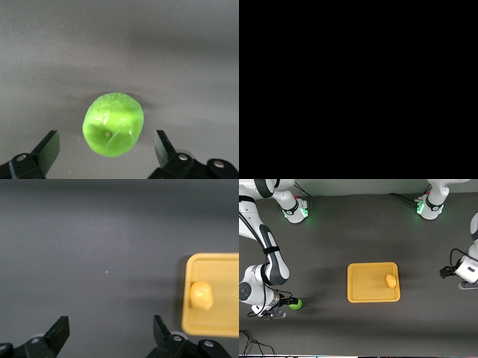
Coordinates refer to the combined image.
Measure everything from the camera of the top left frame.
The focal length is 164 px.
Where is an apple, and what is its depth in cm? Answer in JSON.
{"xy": [112, 124], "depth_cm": 16.6}
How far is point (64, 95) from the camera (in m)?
0.242
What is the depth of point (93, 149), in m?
0.176
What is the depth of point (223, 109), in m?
0.229
